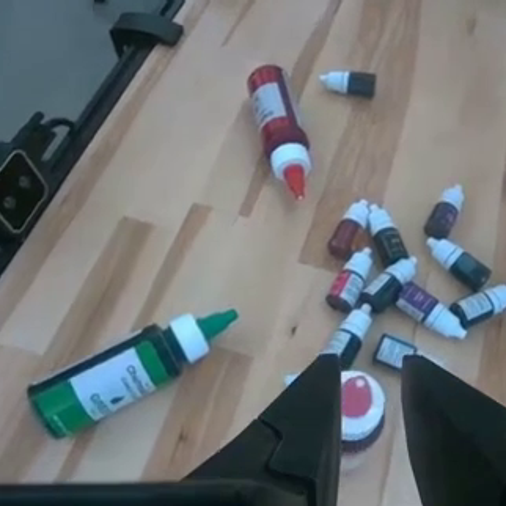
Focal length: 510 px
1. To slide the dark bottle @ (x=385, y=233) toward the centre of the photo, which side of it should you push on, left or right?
right
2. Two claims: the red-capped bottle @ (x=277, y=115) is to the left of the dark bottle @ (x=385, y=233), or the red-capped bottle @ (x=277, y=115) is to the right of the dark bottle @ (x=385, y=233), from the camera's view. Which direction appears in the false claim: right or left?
right
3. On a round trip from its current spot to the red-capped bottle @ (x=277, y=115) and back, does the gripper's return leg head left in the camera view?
no
